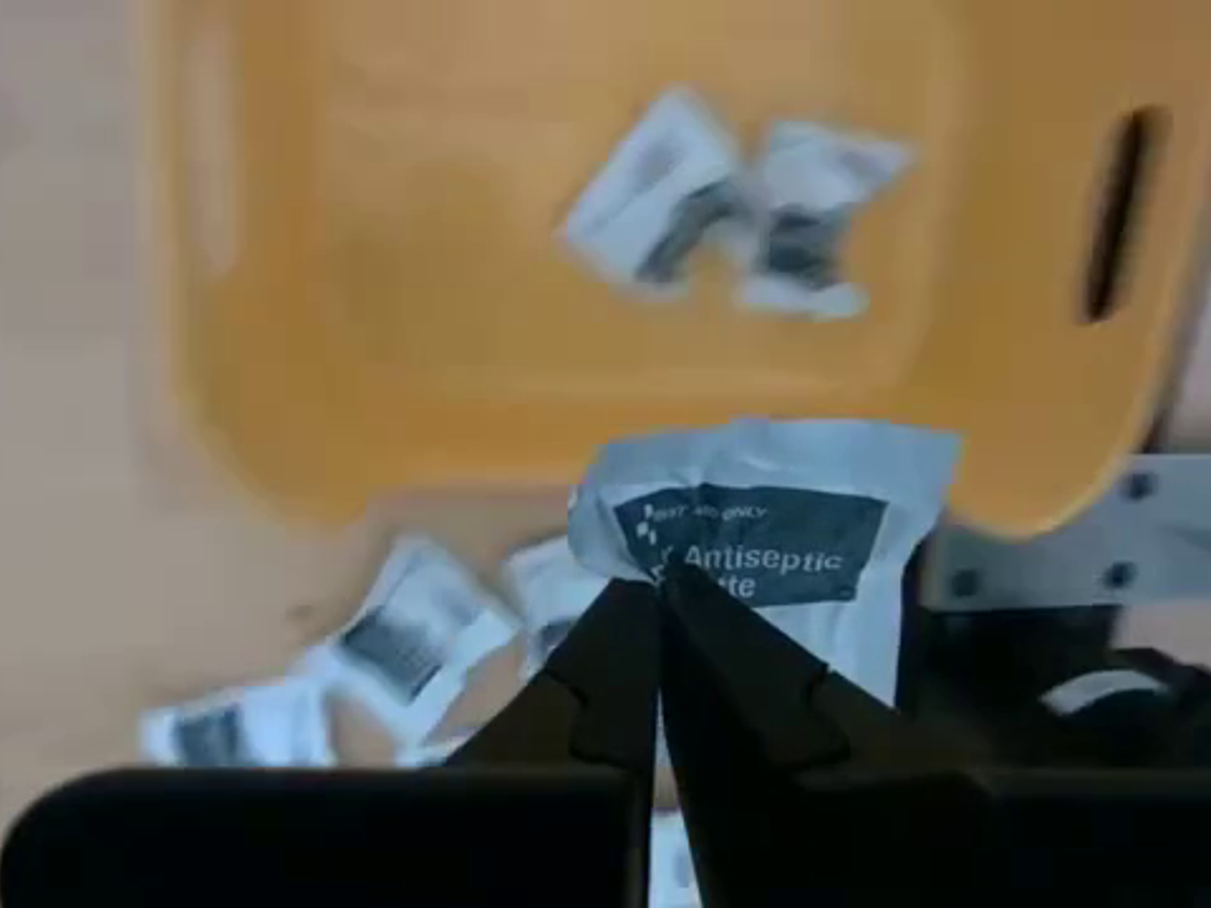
Operator: If a spotlight crossed the photo starting at the left edge, would it light the smooth orange bin seen at [412, 354] before or after lighting the centre?
Robot: before
Operator: Would pulling the smooth orange bin seen at [412, 354] to the left bring it closer to the centre of the photo?
Robot: no
